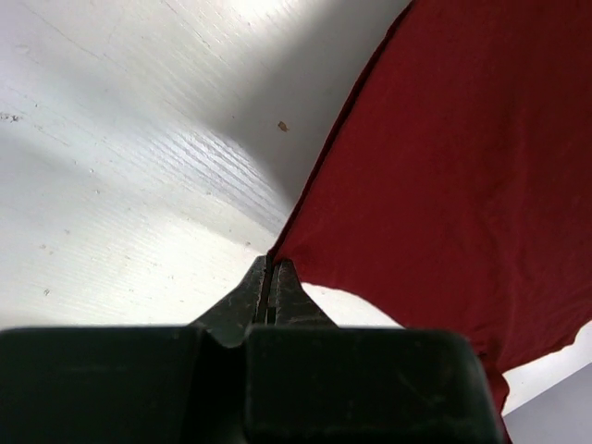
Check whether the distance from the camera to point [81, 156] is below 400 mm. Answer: yes
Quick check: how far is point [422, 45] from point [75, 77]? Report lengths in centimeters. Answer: 16.1 cm
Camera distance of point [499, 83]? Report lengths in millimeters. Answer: 208 mm
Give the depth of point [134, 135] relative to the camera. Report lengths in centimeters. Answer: 17.0 cm
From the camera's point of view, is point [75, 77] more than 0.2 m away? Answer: no
